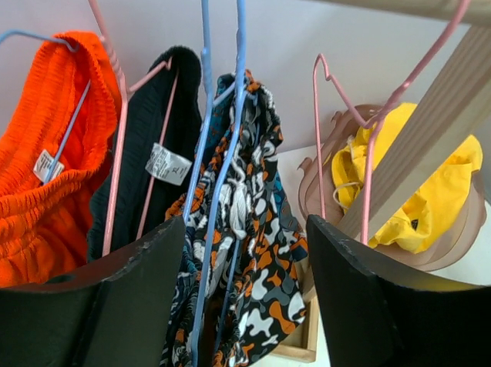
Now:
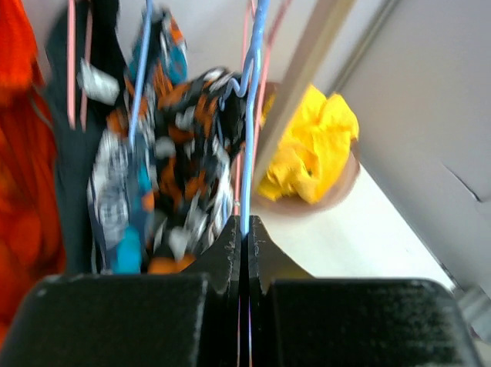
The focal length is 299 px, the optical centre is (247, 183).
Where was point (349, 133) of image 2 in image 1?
[470, 165]
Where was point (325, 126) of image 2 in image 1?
hidden
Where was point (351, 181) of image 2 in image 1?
[474, 230]
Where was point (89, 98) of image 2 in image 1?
[158, 180]
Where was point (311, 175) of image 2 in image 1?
[416, 227]
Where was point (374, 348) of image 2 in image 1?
on the gripper
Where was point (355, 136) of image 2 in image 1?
[478, 167]
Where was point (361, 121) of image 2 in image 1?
[484, 146]
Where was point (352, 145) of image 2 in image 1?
[473, 178]
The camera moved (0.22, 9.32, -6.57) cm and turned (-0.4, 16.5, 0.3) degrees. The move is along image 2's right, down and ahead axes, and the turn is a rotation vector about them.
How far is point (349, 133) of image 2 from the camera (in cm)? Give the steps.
In image 1: (470, 165)
Lens distortion: too large to triangulate
Estimated depth: about 80.8 cm
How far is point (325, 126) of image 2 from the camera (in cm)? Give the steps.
In image 1: hidden, so can't triangulate
Estimated depth: about 84.9 cm
